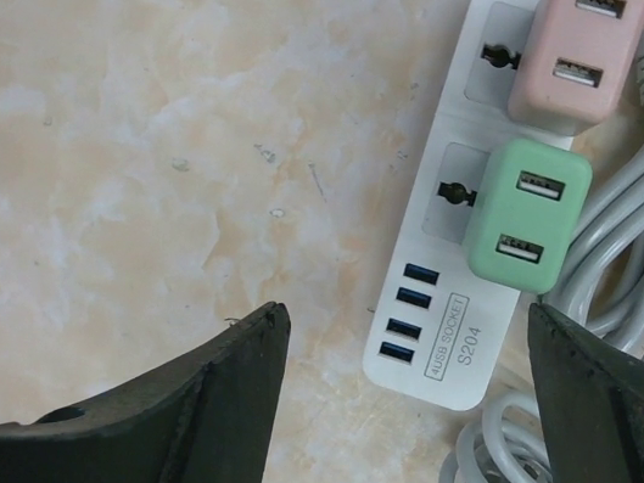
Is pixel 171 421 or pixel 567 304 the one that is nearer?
pixel 171 421

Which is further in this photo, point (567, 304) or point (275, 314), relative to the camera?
point (567, 304)

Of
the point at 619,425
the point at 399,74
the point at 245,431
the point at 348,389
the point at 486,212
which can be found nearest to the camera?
the point at 619,425

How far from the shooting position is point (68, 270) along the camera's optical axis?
258 mm

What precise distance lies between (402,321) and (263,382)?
0.253ft

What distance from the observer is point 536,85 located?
13.0cm

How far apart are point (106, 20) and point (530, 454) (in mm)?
253

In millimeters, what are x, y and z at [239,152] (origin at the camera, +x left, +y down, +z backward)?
(34, -38, -232)

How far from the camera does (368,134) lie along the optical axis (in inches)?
8.55

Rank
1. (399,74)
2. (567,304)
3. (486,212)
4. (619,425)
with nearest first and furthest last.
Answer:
(619,425)
(486,212)
(567,304)
(399,74)

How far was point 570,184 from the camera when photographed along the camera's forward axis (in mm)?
131

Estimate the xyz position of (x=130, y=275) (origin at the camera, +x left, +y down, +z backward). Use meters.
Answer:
(0.084, 0.015, -0.251)

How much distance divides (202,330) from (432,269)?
11.4cm

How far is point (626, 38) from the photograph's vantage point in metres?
0.124

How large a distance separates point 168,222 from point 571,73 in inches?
6.95

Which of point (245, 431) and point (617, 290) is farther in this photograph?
point (617, 290)

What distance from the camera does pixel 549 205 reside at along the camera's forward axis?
13.2cm

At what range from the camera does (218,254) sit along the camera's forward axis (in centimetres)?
23.9

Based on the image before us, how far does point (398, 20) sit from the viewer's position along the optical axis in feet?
0.686

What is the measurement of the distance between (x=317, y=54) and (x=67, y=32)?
10.9 cm

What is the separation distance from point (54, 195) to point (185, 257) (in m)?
0.066

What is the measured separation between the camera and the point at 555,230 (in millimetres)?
133

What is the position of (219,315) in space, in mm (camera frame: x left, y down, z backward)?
(44, 33, -243)
